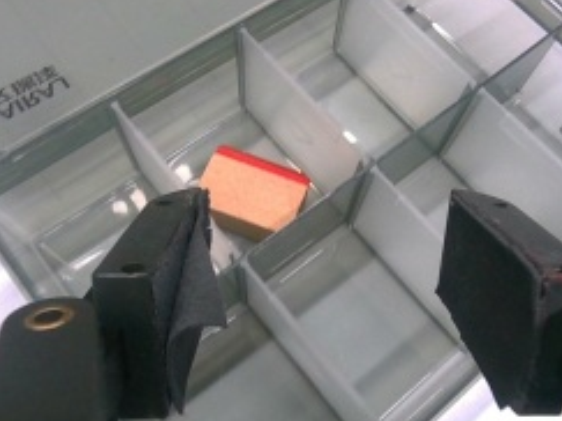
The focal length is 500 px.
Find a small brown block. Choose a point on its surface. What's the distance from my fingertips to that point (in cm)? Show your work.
Where the fingertips would meet: at (323, 240), depth ≈ 10.8 cm
Small brown block: at (257, 193), depth ≈ 17.1 cm
Ahead = object depth - fingertip depth = 17.1 - 10.8 = 6.3 cm
Right of the fingertips ≈ -1.9 cm
Down from the fingertips ≈ -1.9 cm
Straight-line distance = √(ahead² + right² + down²) = √(6.3² + (-1.9)² + (-1.9)²) = 6.8 cm
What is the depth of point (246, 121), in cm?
19.8
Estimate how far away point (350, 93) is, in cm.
20.7
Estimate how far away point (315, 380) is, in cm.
15.8
